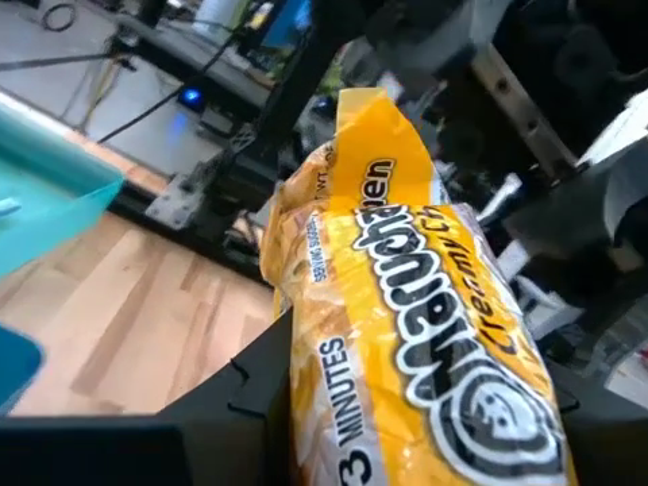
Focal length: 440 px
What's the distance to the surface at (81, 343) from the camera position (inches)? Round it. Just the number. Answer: 15
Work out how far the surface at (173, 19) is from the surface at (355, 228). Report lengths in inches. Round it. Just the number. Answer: 51
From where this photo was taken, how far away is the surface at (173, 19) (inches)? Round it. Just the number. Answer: 46
